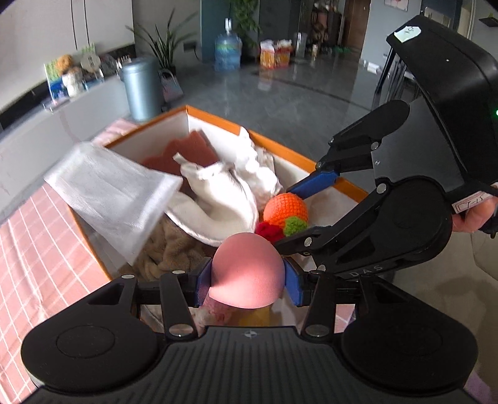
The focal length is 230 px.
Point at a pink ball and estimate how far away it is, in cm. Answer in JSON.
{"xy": [248, 274], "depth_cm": 12.2}
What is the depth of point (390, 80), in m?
2.113
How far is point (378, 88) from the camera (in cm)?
199.9
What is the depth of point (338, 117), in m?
1.471
